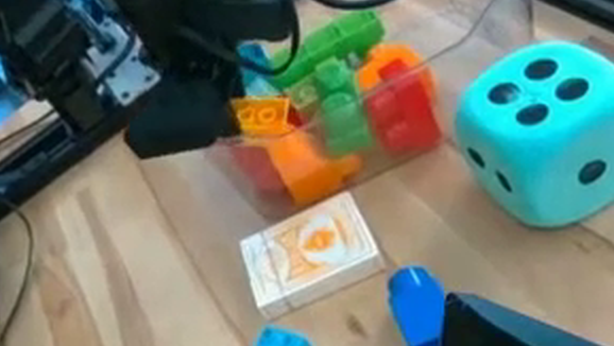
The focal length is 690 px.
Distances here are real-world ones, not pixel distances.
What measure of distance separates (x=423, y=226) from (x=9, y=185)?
443 millimetres

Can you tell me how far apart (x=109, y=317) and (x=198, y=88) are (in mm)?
228

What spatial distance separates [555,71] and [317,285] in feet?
0.65

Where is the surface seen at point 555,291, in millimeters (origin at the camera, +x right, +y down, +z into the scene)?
(143, 71, 439)

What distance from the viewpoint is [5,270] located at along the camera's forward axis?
649mm

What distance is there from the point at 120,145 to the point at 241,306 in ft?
0.92

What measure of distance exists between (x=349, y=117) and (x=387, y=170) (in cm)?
7.4

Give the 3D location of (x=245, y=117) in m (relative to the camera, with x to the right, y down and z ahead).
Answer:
(-0.045, -0.039, 0.494)

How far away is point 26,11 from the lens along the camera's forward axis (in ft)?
2.02

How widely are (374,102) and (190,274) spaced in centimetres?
20.1

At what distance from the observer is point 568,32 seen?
577 millimetres

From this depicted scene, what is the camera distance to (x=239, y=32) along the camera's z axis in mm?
452

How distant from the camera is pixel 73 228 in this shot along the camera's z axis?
652 millimetres

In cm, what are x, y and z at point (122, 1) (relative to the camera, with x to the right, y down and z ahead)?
(-11.5, -10.8, 42.6)

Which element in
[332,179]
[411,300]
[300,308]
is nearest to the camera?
[411,300]

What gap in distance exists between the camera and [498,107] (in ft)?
1.45

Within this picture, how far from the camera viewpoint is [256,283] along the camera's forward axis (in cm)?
49.9

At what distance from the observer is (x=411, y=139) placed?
0.53 m

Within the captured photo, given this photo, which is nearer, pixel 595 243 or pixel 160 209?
pixel 595 243

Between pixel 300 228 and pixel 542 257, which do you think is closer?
pixel 542 257

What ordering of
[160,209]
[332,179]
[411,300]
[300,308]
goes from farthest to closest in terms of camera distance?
[160,209] > [332,179] > [300,308] > [411,300]

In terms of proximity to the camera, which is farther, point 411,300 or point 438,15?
point 438,15

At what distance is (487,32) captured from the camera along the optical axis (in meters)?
0.51
